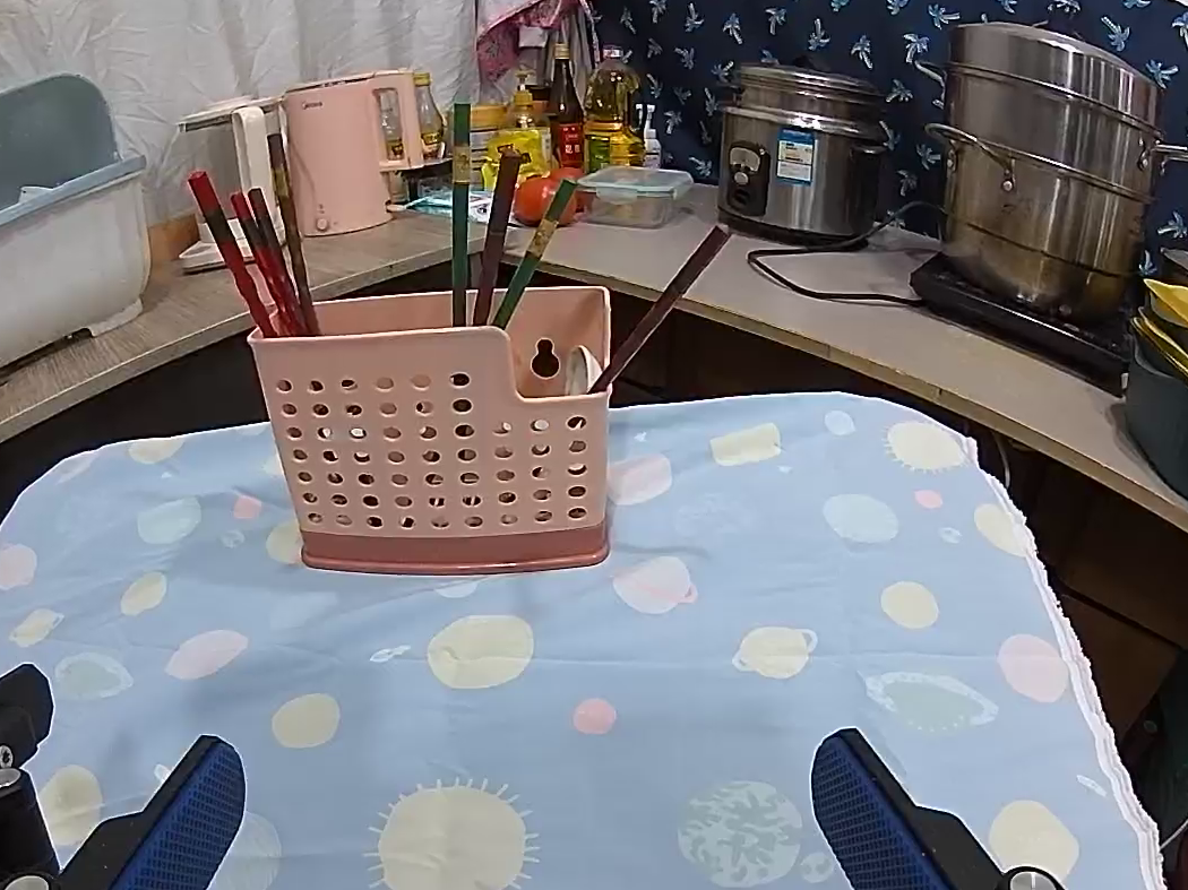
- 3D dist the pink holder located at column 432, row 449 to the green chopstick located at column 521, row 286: 0.10 meters.
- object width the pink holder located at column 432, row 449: 0.18 meters.
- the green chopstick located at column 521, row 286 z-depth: 0.31 meters.
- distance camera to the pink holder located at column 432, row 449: 0.36 meters.
